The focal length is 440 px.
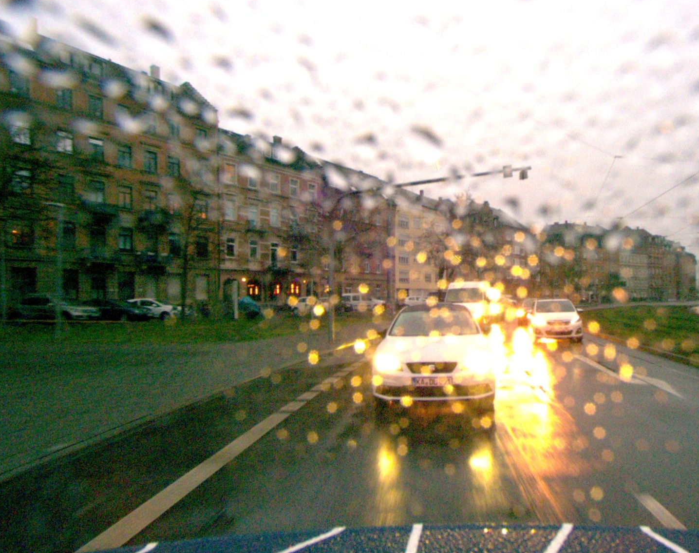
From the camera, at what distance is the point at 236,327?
23633 mm

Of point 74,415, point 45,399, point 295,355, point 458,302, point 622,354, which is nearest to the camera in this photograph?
point 74,415

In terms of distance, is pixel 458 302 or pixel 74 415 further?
pixel 458 302

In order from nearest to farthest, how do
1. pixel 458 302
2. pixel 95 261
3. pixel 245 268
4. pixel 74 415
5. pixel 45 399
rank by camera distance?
pixel 74 415, pixel 45 399, pixel 458 302, pixel 95 261, pixel 245 268

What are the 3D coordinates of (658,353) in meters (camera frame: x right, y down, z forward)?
(7.75, 1.91, 9.90)

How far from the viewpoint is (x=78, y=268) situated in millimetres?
37475

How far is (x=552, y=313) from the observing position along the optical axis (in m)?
14.2

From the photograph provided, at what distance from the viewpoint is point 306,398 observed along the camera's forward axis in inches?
307

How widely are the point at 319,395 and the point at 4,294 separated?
34.4m

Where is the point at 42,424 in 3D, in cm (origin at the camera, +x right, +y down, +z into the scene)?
(-408, 204, 670)

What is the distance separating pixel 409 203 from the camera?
6966 cm

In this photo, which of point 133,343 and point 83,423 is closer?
point 83,423

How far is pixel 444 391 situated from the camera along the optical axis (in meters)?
5.73

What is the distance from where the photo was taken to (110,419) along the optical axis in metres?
6.90

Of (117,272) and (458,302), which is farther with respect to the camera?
(117,272)

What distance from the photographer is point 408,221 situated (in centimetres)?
6765

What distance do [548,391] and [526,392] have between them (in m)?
0.40

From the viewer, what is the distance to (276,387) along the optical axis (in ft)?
29.7

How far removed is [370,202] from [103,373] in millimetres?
52274

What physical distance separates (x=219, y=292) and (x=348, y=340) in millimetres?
30180

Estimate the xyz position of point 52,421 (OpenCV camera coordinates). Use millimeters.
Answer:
(-3991, 2016, 6755)

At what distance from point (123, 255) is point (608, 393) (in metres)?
39.8

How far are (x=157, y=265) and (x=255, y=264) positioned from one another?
9.71m
